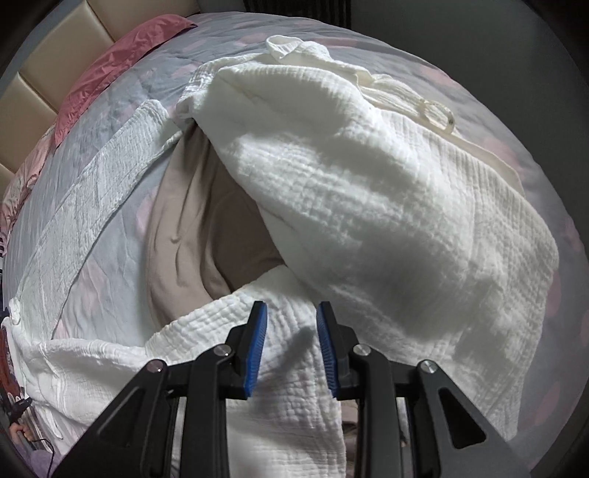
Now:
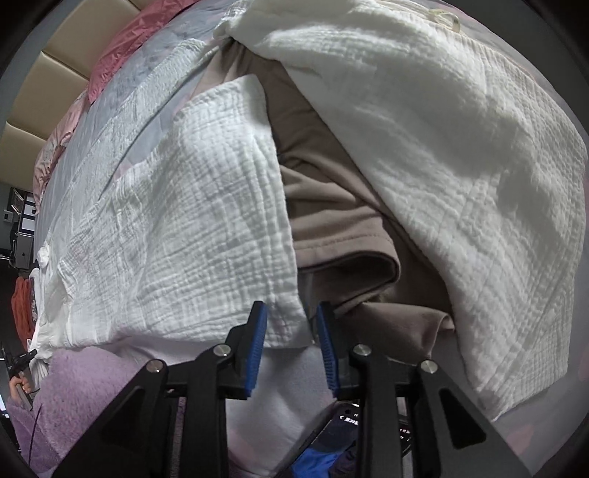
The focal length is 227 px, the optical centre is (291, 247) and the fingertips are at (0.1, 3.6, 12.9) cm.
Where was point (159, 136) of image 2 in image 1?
[124, 243]
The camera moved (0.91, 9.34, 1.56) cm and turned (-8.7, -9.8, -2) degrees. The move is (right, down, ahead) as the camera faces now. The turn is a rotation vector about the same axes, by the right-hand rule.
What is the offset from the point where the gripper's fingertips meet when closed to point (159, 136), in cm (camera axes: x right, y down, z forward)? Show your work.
Same point in image 1: (124, 243)
Lens distortion: too large to triangulate
Estimated depth ≈ 22.0 cm
Right of the camera ≈ -16.3 cm
Down from the camera ≈ -13.8 cm
From the fingertips = (right, down, depth) - fingertips = (-16.3, -13.8, 22.0) - (0.1, 3.6, 12.9) = (-16.4, -17.4, 9.1) cm
Is that point where the fingertips would close? no
